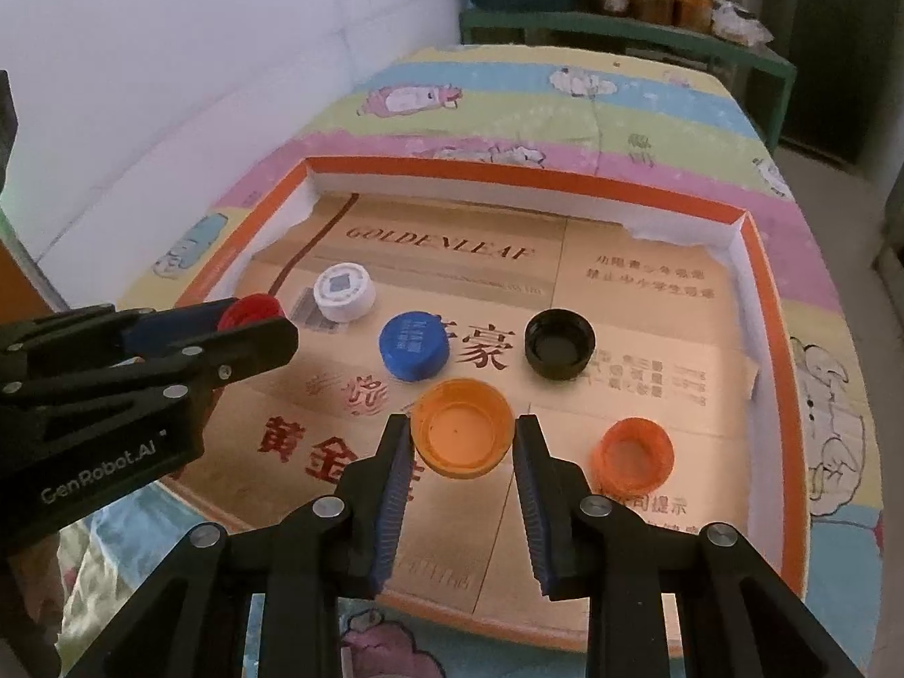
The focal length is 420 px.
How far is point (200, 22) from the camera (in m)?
0.24
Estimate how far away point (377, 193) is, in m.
0.28
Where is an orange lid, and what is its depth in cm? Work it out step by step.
Location: (460, 424)
Edges: (462, 378), (462, 478)
Size in pixels = 478 - 378 = 100 px
True size ≈ 3.0 cm
Depth = focal length × true size / size in pixels = 420 × 3.0 / 100 = 12.6 cm
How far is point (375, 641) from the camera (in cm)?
11.2
